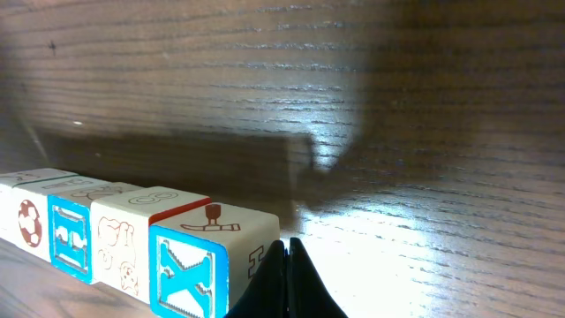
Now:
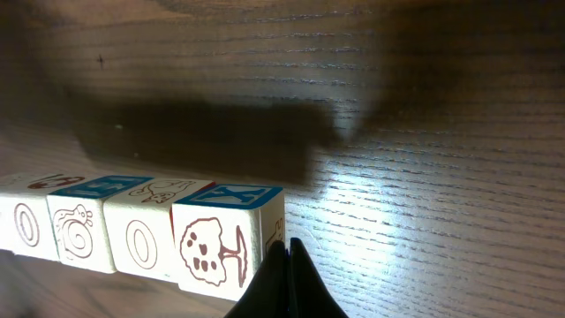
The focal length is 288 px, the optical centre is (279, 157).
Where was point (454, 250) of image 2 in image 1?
[459, 269]
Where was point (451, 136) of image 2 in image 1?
[456, 131]
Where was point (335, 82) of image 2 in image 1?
[314, 66]
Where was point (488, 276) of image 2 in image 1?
[502, 302]
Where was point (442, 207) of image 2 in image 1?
[445, 218]
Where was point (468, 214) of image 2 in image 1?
[477, 227]
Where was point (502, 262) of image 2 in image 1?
[519, 286]
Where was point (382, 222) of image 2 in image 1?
[374, 235]
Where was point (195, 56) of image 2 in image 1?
[154, 40]
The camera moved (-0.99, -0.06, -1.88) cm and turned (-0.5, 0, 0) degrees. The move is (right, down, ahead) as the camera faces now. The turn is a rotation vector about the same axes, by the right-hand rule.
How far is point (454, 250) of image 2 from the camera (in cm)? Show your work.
In image 1: (459, 269)
Lens distortion: small
With the camera's turn undone = (459, 269) rotated by (0.5, 0, 0) degrees = (458, 266)
Parallax in y = 266 − 250 = 16 px
Pixels from centre = 266 − 157 = 109 px
Depth = (focal length × move down − pixels from centre × move ahead) / parallax = (288 × (-0.06) − 109 × (-1.88)) / 16 = (-17.28 − (-204.92)) / 16 = 187.64 / 16 = 11.7 cm
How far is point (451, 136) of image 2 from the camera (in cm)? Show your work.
In image 1: (456, 131)
Lens distortion: small
With the camera's turn undone = (456, 131) rotated by (0.5, 0, 0) degrees = (456, 128)
Parallax in y = 128 − 136 = -8 px, too small to triangulate
Estimated depth ≈ 9.8 cm
